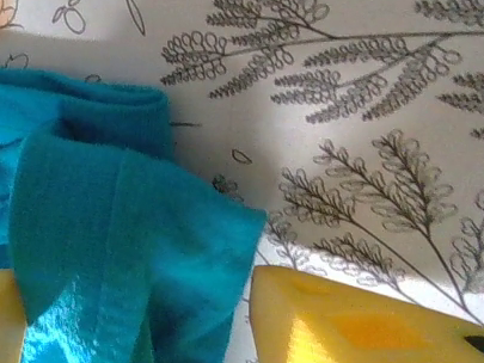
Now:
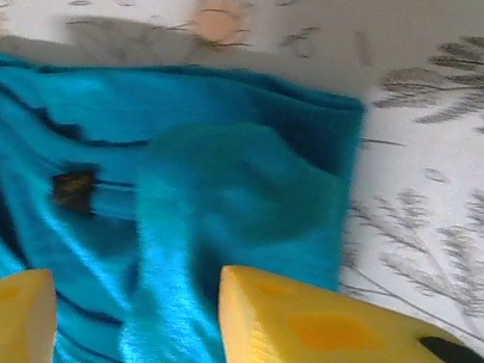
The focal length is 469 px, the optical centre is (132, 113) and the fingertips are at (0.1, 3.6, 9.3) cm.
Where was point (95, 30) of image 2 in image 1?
out of view
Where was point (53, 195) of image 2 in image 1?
out of view
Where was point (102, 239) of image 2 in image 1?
out of view
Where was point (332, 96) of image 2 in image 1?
[123, 88]
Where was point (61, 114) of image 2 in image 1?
out of view
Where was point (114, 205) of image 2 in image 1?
out of view
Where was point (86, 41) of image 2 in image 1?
out of view
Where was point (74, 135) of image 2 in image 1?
out of view
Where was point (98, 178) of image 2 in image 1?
out of view
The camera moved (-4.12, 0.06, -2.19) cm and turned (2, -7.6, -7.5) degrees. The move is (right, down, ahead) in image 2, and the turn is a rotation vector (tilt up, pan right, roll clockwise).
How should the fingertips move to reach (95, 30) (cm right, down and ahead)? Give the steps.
Match in image 1: out of view, so can't triangulate
Depth ~ 16.1 cm
Right of the camera = (x - centre x) * depth / focal length = (95 - 132) * 16.1 / 469 = -1.3 cm
Down from the camera = (y - centre y) * depth / focal length = (30 - 113) * 16.1 / 469 = -2.8 cm
Offset = (right, down, depth) - fingertips = (-1.3, -2.8, 16.1) - (0.1, 3.6, 9.3) = (-1.4, -6.4, 6.8) cm
Between the fingers? no
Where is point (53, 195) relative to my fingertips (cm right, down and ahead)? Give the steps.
Match in image 1: out of view, so can't triangulate
Depth ~ 16.1 cm
Right of the camera = (x - centre x) * depth / focal length = (53 - 132) * 16.1 / 469 = -2.7 cm
Down from the camera = (y - centre y) * depth / focal length = (195 - 113) * 16.1 / 469 = 2.8 cm
Offset = (right, down, depth) - fingertips = (-2.7, 2.8, 16.1) - (0.1, 3.6, 9.3) = (-2.8, -0.8, 6.8) cm
Between the fingers? no
